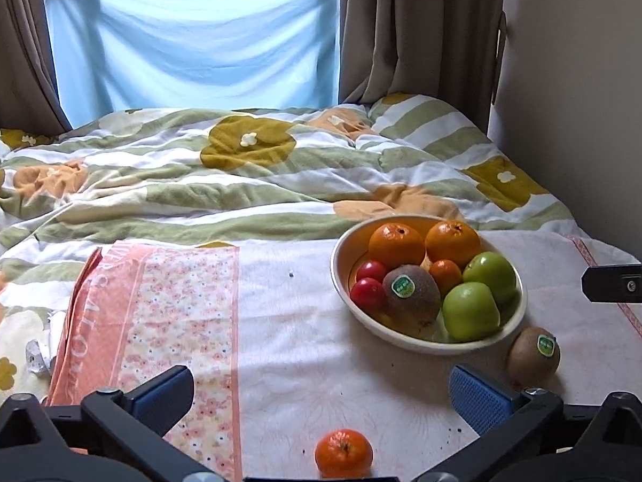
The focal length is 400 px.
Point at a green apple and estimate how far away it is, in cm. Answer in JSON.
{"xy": [470, 313], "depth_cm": 31.8}
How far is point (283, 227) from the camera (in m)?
0.770
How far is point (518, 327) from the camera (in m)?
0.369
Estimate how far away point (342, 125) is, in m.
1.161
